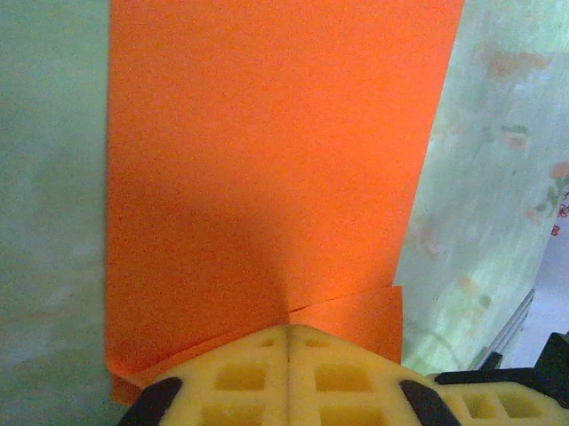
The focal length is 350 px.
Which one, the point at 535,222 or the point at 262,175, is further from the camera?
the point at 535,222

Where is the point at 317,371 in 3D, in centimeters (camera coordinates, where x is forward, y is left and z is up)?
(7.0, -0.7, -3.2)

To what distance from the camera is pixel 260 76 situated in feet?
0.21

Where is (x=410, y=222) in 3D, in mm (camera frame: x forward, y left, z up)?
(133, -48, -4)

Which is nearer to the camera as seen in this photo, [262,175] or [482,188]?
[262,175]

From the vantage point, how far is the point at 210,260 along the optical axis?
0.07 m

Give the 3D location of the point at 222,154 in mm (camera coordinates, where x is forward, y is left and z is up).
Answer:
(64, 11, 11)

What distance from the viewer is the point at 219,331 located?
76 mm

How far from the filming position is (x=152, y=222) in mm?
58

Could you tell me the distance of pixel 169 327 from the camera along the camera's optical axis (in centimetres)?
6.6

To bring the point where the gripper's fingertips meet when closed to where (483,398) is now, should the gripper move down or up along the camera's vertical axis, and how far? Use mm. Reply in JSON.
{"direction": "down", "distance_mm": 32}

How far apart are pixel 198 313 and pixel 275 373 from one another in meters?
0.02

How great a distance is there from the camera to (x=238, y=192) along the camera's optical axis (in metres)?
0.07

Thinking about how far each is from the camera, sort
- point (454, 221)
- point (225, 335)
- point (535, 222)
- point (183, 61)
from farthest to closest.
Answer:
point (535, 222) → point (454, 221) → point (225, 335) → point (183, 61)

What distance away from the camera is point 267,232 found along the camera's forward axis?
7.9cm

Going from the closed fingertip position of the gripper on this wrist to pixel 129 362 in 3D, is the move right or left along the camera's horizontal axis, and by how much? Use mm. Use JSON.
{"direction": "left", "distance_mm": 29}

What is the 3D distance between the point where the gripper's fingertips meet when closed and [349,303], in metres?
0.03

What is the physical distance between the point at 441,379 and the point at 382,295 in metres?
0.04

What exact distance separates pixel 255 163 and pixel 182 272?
0.03 meters

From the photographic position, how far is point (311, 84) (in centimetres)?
7.5

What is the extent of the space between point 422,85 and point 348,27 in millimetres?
42

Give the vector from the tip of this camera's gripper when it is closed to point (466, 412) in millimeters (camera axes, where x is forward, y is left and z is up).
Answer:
(15, -57, -34)

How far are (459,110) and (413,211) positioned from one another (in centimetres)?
4.5

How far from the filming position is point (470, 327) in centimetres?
27.7

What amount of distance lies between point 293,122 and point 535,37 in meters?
0.18

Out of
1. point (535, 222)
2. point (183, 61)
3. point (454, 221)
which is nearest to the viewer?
point (183, 61)

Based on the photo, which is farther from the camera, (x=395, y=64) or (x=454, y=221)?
(x=454, y=221)
